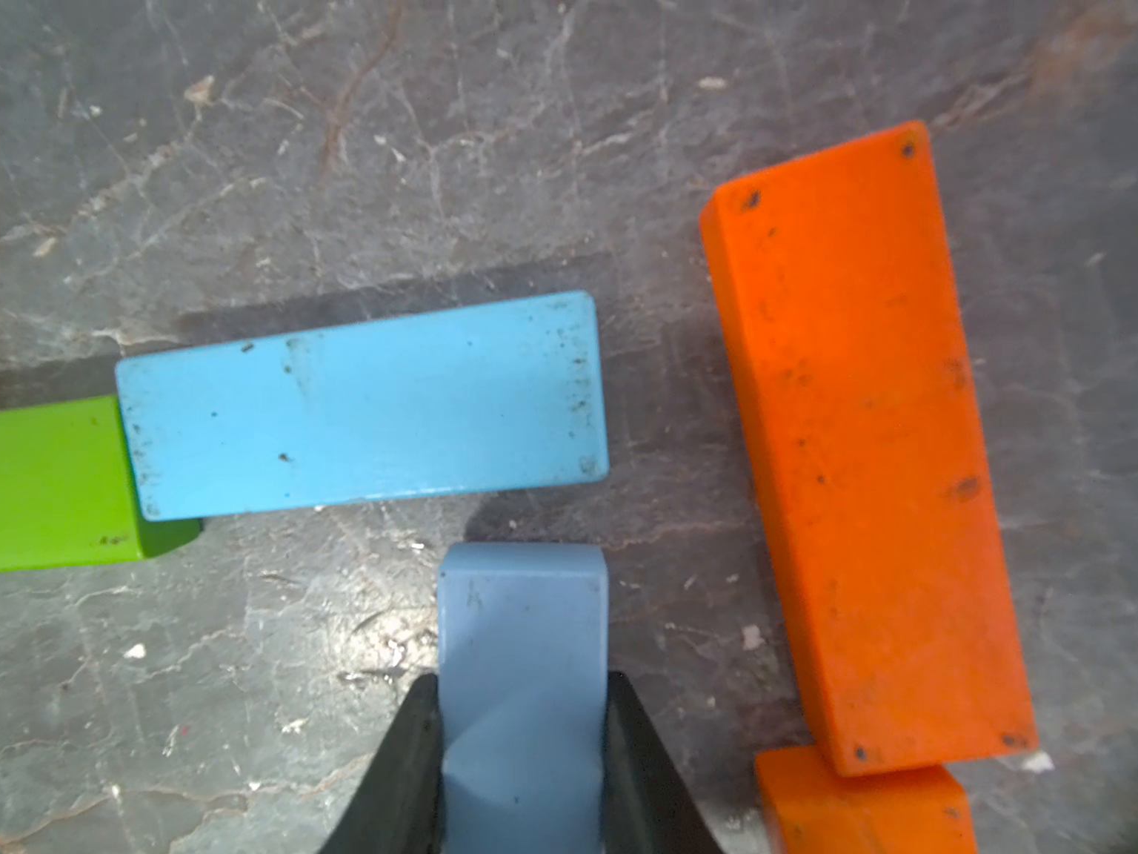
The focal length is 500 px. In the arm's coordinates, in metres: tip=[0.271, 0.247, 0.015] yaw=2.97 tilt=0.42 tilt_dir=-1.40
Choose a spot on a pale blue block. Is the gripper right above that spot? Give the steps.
Pale blue block: at (522, 608)
Going straight down, the gripper lands at: (530, 714)
Gap right in the picture ~ 0.000 m
Gap up in the picture ~ 0.023 m
Picture right, in the arm's axes = (cos(yaw), sin(yaw)) = (cos(2.97), sin(2.97)) = (-0.985, 0.171)
Picture up, in the arm's axes = (-sin(yaw), cos(yaw)) = (-0.171, -0.985)
Move = gap right * picture right + gap up * picture up = 0.000 * (-0.985, 0.171) + 0.023 * (-0.171, -0.985) = (-0.004, -0.023) m
Target = tip + move = (0.271, 0.247) + (-0.004, -0.023) = (0.267, 0.224) m
Distance to move = sqrt((-0.004)**2 + (-0.023)**2) = 0.023 m
Lined up (within 0.02 m)? 0.023 >= 0.02, so no
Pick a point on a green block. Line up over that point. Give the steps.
Green block: at (4, 486)
Going straight down, the gripper lands at: (530, 714)
Gap right in the picture ~ -0.102 m
Gap up in the picture ~ 0.039 m
Picture right, in the arm's axes = (cos(yaw), sin(yaw)) = (cos(2.97), sin(2.97)) = (-0.985, 0.171)
Picture up, in the arm's axes = (-sin(yaw), cos(yaw)) = (-0.171, -0.985)
Move = gap right * picture right + gap up * picture up = -0.102 * (-0.985, 0.171) + 0.039 * (-0.171, -0.985) = (0.094, -0.056) m
Target = tip + move = (0.271, 0.247) + (0.094, -0.056) = (0.365, 0.191) m
Distance to move = sqrt(0.094**2 + (-0.056)**2) = 0.109 m
Lined up before moving (within 0.02 m)? 0.109 >= 0.02, so no
